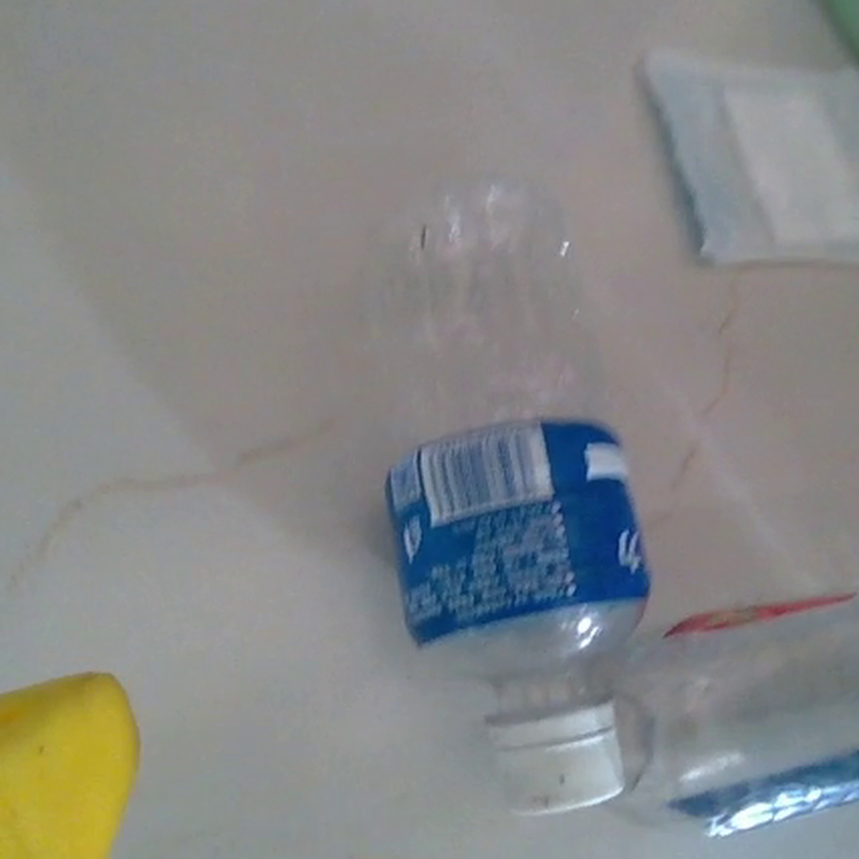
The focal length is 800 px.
### Horizontal position check: is the white cap at (559, 761) right or left of the flat white packet at (785, 148) in the image? Format: JSON
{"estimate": "left"}

### Which way does the flat white packet at (785, 148) have to go in the picture to reach the white cap at (559, 761)? Up or down? Format: JSON
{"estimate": "down"}

### compared to the flat white packet at (785, 148), is the white cap at (559, 761) closer to or farther from the camera? Format: JSON
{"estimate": "closer"}

